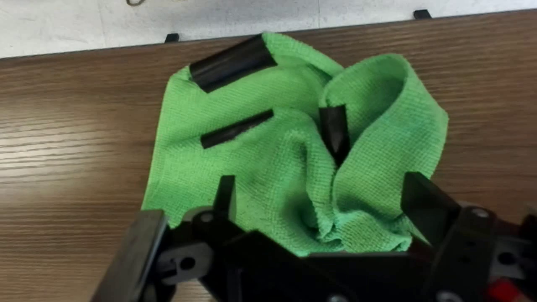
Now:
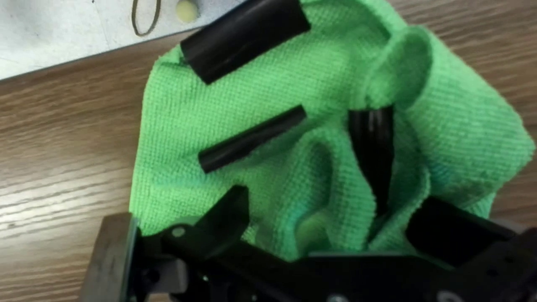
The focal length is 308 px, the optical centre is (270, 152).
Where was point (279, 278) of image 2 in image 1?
on the gripper
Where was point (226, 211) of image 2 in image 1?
on the gripper
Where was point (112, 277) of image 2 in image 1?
on the gripper
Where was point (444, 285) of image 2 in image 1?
on the gripper
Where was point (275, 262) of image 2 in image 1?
on the gripper
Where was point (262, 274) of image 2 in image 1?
on the gripper
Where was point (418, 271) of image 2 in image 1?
on the gripper
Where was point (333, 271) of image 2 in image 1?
on the gripper
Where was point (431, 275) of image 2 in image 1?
on the gripper
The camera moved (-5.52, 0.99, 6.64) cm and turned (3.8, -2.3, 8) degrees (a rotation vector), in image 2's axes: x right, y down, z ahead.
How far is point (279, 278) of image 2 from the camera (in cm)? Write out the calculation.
Same point in image 1: it moves with the camera, so can't triangulate
Depth by eye ≈ 7.8 cm
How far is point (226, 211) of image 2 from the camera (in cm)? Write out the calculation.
Same point in image 1: it moves with the camera, so can't triangulate
Depth by eye ≈ 11.9 cm
